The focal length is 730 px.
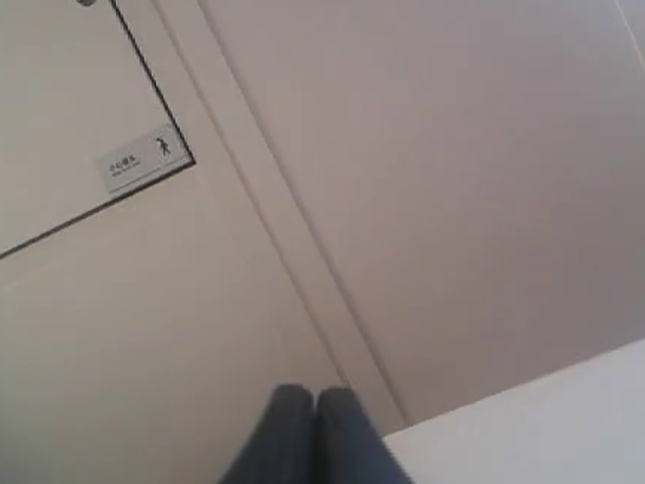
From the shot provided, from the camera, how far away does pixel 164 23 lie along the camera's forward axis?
1055 mm

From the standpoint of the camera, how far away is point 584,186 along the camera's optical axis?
0.995 m

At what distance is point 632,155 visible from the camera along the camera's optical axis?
0.981m

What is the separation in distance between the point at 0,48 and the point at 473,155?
0.718 meters

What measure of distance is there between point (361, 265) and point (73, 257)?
0.451 metres

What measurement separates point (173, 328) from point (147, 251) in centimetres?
12.6

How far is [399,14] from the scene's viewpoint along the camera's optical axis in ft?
3.268

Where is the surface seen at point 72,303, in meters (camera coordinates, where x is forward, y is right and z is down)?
(1.150, -0.394, 0.097)

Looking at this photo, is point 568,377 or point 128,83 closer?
point 568,377

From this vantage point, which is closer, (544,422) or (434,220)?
(544,422)

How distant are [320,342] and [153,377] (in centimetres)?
27.6

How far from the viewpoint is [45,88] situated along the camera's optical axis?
3.614 ft

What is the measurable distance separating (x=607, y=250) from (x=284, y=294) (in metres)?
0.455

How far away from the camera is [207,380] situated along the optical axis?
1.134 m

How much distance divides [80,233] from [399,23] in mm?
571

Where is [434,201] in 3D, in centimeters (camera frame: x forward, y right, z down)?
(102.9, 15.7, -5.7)

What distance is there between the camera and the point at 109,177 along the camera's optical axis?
1.107 m

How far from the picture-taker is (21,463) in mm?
1217

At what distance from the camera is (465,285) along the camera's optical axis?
40.97 inches

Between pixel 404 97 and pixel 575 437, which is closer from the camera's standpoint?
pixel 575 437

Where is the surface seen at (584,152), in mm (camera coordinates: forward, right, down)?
(989, 350, -120)
